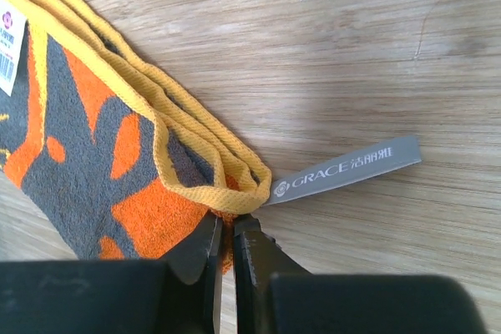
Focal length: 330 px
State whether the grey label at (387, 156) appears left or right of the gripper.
Right.
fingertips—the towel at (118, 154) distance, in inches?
2.7 inches.
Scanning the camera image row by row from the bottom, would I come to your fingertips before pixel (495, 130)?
Yes.
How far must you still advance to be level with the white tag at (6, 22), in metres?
0.105 metres.
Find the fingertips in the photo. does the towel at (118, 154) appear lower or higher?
Higher.
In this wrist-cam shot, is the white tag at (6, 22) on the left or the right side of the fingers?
Left.
